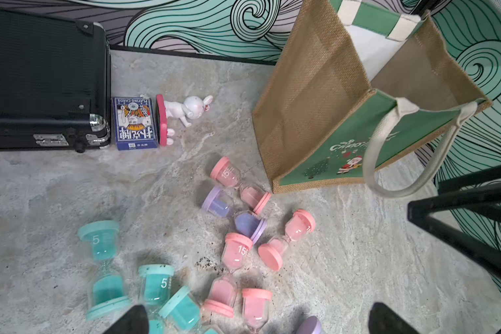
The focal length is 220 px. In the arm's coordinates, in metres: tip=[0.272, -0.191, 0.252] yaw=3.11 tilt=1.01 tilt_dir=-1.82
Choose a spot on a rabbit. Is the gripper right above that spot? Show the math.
Rabbit: pixel (193, 107)
Spot straight below the gripper: (199, 314)
Offset right in the image ≈ -0.051 m
Offset up in the image ≈ 0.305 m
Image right, in the arm's axes = (cos(yaw), sin(yaw)) = (cos(3.11), sin(3.11)) = (-1.000, 0.032)
Image up, in the arm's axes = (-sin(yaw), cos(yaw)) = (-0.032, -1.000)
Move = offset right × image right + offset up × image up = -0.051 × (-1.000, 0.032) + 0.305 × (-0.032, -1.000) = (0.041, -0.307) m
Goal = tip + move = (0.272, -0.191) + (0.041, -0.307) = (0.313, -0.498) m
Distance to move = √(0.041² + (-0.307)²) = 0.310 m
Lined up (within 0.02 m)? 0.310 ≥ 0.02, so no
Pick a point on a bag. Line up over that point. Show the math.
Bag: pixel (326, 114)
Spot straight below the gripper: (199, 314)
Offset right in the image ≈ 0.117 m
Offset up in the image ≈ 0.211 m
Image right, in the arm's axes = (cos(yaw), sin(yaw)) = (cos(3.11), sin(3.11)) = (-1.000, 0.032)
Image up, in the arm's axes = (-sin(yaw), cos(yaw)) = (-0.032, -1.000)
Move = offset right × image right + offset up × image up = 0.117 × (-1.000, 0.032) + 0.211 × (-0.032, -1.000) = (-0.124, -0.207) m
Goal = tip + move = (0.272, -0.191) + (-0.124, -0.207) = (0.148, -0.398) m
Distance to move = √((-0.124)² + (-0.207)²) = 0.241 m
Lined up to begin with (within 0.02 m)? 0.241 ≥ 0.02, so no
